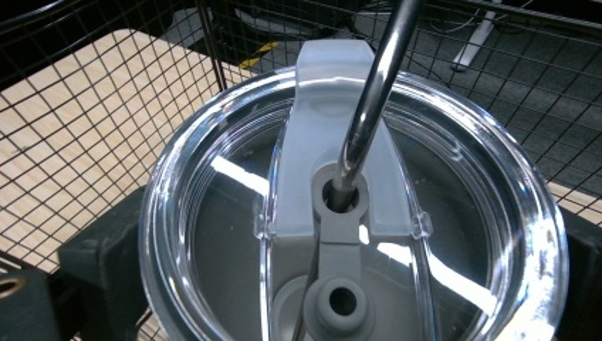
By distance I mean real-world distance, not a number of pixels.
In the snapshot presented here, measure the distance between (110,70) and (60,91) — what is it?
6.0 centimetres

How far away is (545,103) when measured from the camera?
124.4 cm

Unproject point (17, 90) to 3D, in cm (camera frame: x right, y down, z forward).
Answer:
(-33.3, -9.4, 36.2)

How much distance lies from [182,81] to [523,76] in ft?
4.990

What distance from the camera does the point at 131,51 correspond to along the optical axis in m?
0.409

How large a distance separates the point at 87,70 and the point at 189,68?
5.13 inches

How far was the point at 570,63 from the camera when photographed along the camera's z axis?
4.606 feet

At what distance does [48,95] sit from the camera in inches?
14.04

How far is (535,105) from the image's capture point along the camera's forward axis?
123.7 cm

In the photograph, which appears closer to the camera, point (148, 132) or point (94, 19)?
point (148, 132)

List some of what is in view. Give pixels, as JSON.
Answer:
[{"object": "metal straw", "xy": [372, 91]}, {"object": "clear lid", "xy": [355, 213]}]

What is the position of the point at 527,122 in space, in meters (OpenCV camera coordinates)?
(0.874, -0.182, 1.179)

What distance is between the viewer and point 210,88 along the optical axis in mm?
356

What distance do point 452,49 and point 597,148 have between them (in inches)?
28.08

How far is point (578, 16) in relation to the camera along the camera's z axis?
61.42 inches

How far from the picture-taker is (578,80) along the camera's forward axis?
133.2 cm
